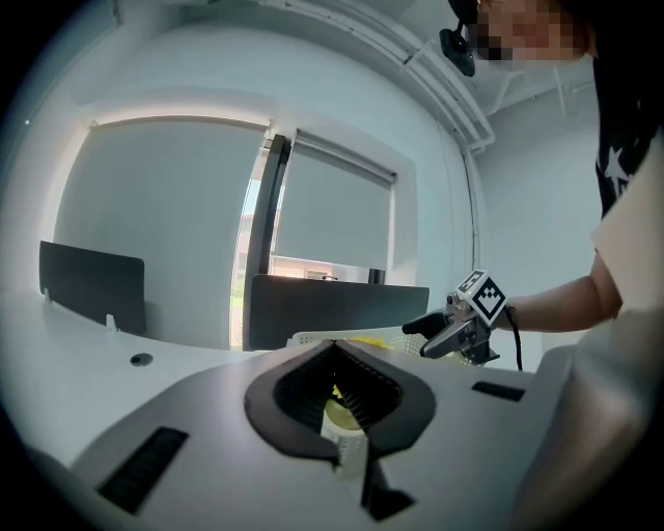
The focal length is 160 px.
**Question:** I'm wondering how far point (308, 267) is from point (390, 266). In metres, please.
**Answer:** roughly 0.504 metres

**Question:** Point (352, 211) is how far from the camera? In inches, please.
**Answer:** I'd estimate 32.8 inches.

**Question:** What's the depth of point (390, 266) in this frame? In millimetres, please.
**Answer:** Approximately 949 millimetres.

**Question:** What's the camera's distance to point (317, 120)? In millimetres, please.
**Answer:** It's about 600 millimetres away.

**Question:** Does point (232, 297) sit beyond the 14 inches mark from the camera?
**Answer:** Yes

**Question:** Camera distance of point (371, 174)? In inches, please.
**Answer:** It's 35.5 inches away.

